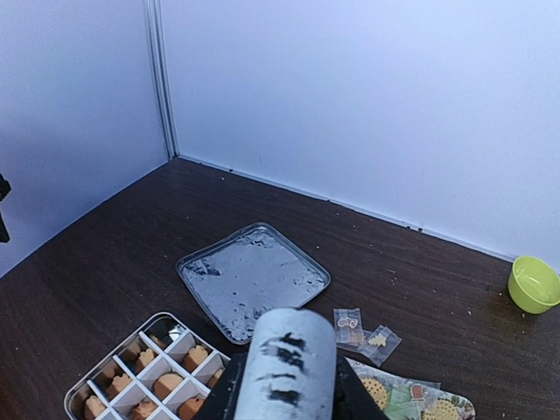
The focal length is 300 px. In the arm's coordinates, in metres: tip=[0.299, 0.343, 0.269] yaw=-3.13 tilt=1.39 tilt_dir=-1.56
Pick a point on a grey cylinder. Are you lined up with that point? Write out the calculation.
Grey cylinder: at (289, 376)
Where the gripper would land if lowered vertically: (289, 366)
Offset right in the picture: about 0.000 m
Offset up in the picture: about -0.017 m
Picture right, in the arm's axes = (cos(yaw), sin(yaw)) = (cos(-3.13), sin(-3.13)) = (-1.000, -0.012)
Picture up, in the arm's axes = (-sin(yaw), cos(yaw)) = (0.012, -1.000)
Move = offset right * picture right + offset up * picture up = 0.000 * (-1.000, -0.012) + (-0.017) * (0.012, -1.000) = (0.000, 0.017) m
Target = tip + move = (0.299, 0.343) + (0.000, 0.017) = (0.299, 0.360) m
Distance to move = sqrt(0.000^2 + 0.017^2) = 0.017 m
Lined up (within 0.02 m)? 0.017 < 0.02, so yes
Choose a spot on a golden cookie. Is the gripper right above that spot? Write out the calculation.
Golden cookie: at (378, 388)
Where the gripper would land if lowered vertically: (289, 366)
Offset right in the picture: about 0.101 m
Offset up in the picture: about 0.072 m, ignoring height (the point only appears below the landing spot because of the viewpoint)
Picture right, in the arm's axes = (cos(yaw), sin(yaw)) = (cos(-3.13), sin(-3.13)) = (-1.000, -0.012)
Picture up, in the arm's axes = (-sin(yaw), cos(yaw)) = (0.012, -1.000)
Move = offset right * picture right + offset up * picture up = 0.101 * (-1.000, -0.012) + 0.072 * (0.012, -1.000) = (-0.100, -0.073) m
Target = tip + move = (0.299, 0.343) + (-0.100, -0.073) = (0.199, 0.270) m
Distance to move = sqrt((-0.100)^2 + (-0.073)^2) = 0.124 m
Lined up (within 0.02 m)? 0.124 >= 0.02, so no
